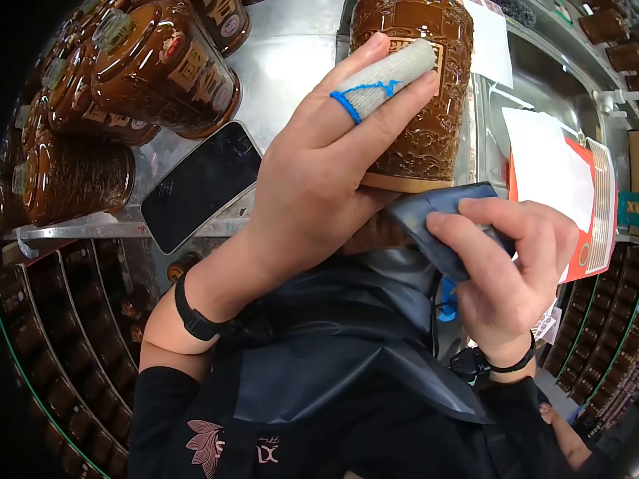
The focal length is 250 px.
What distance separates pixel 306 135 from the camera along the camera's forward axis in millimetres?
115

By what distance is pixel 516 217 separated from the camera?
9.1 cm

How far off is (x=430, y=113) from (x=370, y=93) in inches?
1.77

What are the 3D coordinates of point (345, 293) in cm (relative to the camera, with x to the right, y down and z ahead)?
(3.3, 6.9, 31.0)

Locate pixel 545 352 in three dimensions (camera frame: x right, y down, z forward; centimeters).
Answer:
(171.8, 91.4, 114.5)

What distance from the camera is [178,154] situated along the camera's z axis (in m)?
0.24

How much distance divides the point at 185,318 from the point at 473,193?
0.26 m

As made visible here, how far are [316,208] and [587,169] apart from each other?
538mm

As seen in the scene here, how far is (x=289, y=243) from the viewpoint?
0.469 feet

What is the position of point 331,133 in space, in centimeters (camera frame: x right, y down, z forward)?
(0.4, -5.1, 11.1)

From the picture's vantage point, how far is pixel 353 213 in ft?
0.49

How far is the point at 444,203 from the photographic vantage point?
132 millimetres

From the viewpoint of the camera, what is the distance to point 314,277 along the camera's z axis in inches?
13.04

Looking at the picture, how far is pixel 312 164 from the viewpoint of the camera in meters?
0.12

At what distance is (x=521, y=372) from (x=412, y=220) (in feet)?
0.85

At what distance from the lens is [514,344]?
15.7 centimetres
